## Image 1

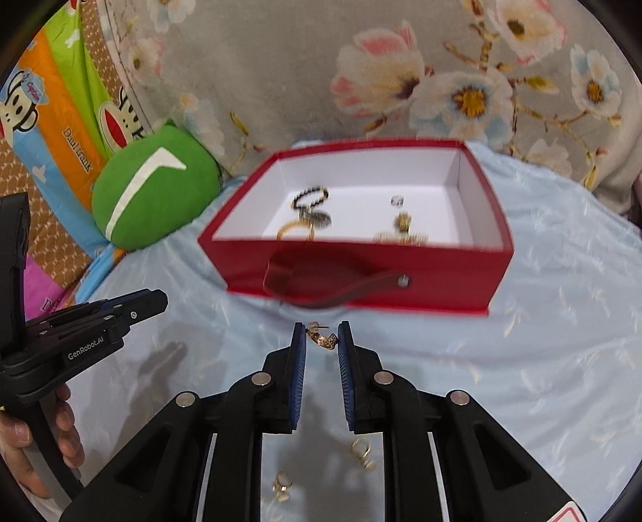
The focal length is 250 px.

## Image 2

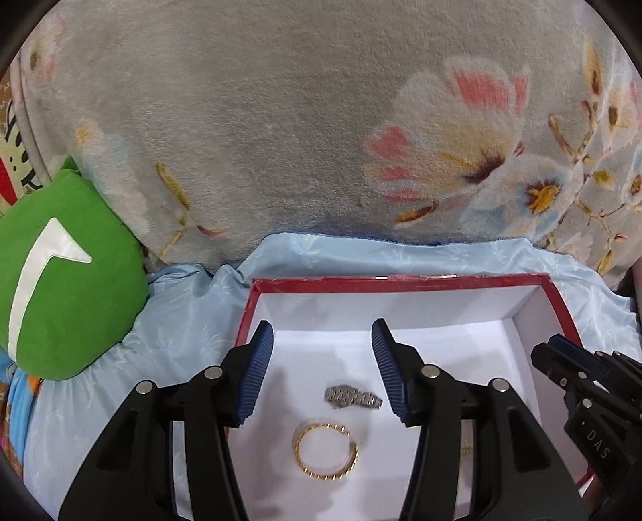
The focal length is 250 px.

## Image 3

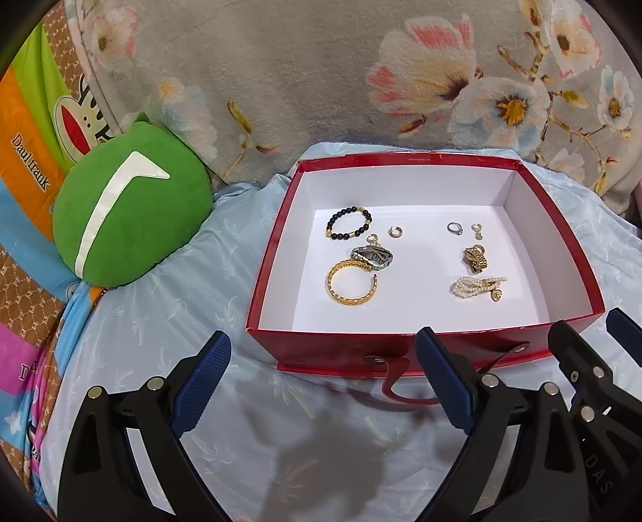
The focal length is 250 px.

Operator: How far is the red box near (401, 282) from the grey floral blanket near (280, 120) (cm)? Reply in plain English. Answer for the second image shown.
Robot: Roughly 18.2cm.
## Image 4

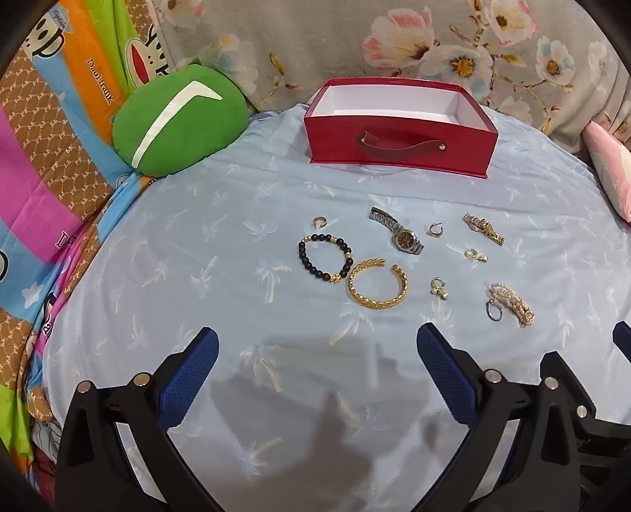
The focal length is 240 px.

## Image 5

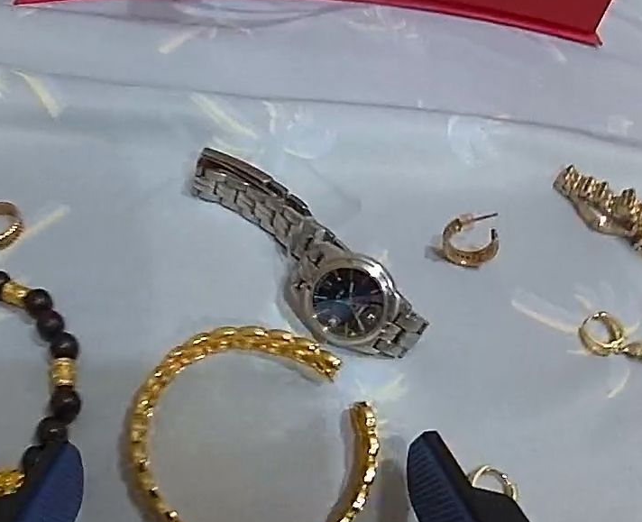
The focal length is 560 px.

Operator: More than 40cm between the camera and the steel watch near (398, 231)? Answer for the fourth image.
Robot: No.
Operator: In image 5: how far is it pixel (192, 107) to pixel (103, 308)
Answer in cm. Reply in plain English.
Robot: Close to 7.7cm.
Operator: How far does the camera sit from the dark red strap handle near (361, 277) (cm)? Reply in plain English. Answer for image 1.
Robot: Depth: 22.4cm.
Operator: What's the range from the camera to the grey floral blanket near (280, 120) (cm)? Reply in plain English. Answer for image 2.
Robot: It's 19.8cm away.
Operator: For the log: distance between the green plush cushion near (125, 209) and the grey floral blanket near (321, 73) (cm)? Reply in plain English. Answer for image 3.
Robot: They're about 39.1cm apart.
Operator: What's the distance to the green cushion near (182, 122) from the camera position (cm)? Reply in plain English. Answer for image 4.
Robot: I'd say 43.9cm.
